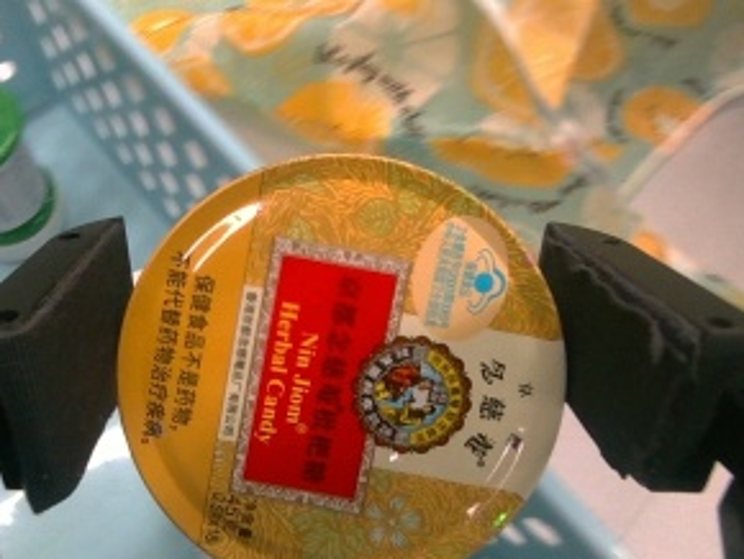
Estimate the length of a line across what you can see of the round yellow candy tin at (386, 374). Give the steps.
Physical span ≈ 6.1 cm
Endpoints: (119, 374), (563, 374)
Span in pixels = 563 - 119 = 444 px
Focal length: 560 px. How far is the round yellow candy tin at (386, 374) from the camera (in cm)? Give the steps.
Depth = focal length × physical span / span in pixels = 560 × 6.1 / 444 = 7.7 cm
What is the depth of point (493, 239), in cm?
7.4
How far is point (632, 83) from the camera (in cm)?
27.4
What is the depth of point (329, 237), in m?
0.074
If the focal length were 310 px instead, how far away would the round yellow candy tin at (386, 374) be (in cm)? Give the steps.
Depth = focal length × physical span / span in pixels = 310 × 6.1 / 444 = 4.3 cm
